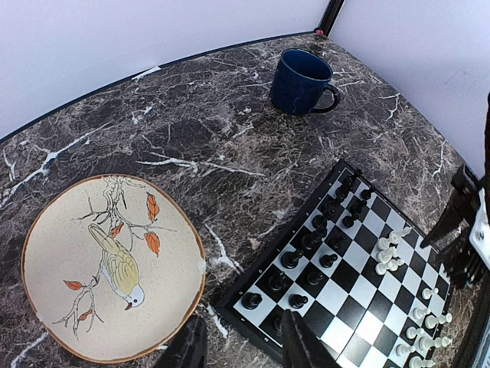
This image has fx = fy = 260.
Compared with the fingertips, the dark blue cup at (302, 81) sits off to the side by 9 cm to the right.
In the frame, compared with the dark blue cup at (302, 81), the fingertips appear lower.
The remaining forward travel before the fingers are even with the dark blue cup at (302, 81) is 34 cm.
